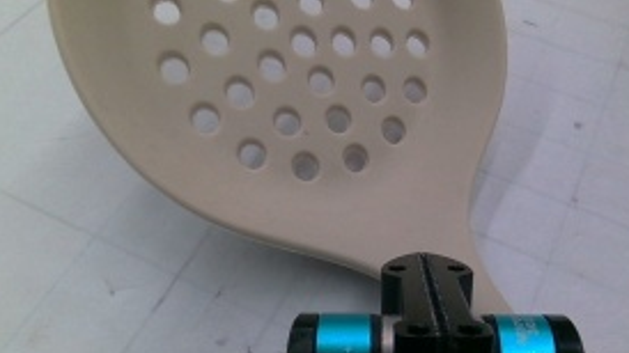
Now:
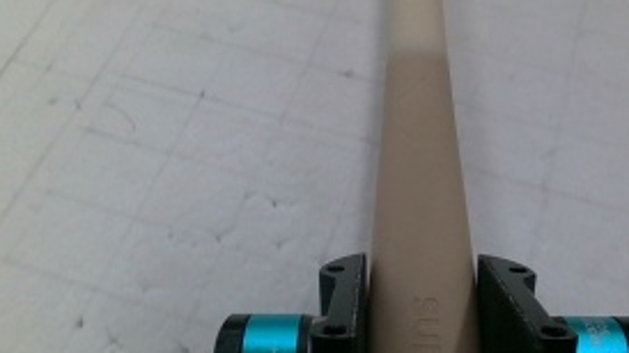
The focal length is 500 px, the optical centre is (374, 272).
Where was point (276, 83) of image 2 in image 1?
hidden
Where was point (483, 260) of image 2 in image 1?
on the gripper
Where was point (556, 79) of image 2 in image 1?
out of view
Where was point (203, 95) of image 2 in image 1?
hidden
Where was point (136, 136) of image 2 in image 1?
out of view
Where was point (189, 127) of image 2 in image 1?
out of view
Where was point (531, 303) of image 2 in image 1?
on the gripper
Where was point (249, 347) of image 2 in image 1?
on the gripper
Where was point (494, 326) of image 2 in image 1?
on the gripper
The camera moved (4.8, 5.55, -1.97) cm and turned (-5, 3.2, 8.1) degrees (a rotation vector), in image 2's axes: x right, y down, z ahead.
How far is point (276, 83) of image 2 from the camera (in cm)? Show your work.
Same point in image 1: hidden, so can't triangulate
Depth by eye ≈ 13.8 cm
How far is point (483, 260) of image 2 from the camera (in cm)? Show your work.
Same point in image 1: it moves with the camera, so can't triangulate
Depth by eye ≈ 9.3 cm
